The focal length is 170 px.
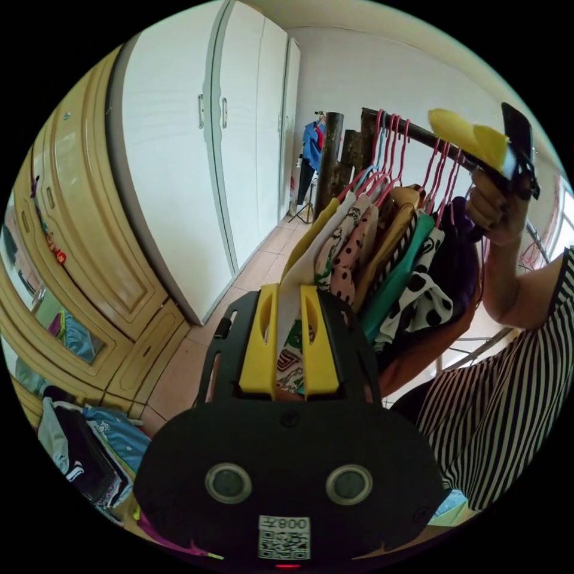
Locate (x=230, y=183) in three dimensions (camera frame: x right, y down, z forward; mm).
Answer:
(-442, -781, 1024)

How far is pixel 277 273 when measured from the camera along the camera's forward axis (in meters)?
1.75

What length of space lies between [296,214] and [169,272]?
2196 millimetres

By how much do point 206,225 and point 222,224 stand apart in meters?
0.18

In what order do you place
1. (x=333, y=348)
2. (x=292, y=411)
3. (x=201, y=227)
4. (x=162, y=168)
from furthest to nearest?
1. (x=201, y=227)
2. (x=162, y=168)
3. (x=333, y=348)
4. (x=292, y=411)

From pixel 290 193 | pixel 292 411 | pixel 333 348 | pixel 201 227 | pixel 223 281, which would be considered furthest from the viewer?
pixel 290 193

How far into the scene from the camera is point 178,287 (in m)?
0.89

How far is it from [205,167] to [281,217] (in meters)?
1.70

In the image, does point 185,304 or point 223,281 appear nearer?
point 185,304

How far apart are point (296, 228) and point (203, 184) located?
173.6 cm

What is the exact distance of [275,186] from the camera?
5.908ft

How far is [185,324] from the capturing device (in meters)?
1.18

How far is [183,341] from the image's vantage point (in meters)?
1.17

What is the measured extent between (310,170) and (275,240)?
1.02m

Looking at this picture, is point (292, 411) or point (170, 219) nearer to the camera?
point (292, 411)

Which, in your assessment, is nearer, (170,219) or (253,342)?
(253,342)

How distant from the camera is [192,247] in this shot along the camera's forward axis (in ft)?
2.99

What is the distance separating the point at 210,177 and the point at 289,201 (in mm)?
1889

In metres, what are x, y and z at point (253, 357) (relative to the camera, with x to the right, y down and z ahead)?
(-0.017, 0.031, 0.072)

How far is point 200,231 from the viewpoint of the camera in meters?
0.94

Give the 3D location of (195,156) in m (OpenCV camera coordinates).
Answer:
(-0.517, -0.724, 0.642)

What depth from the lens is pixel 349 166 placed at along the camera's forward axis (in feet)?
0.88

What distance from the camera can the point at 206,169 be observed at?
29.99 inches
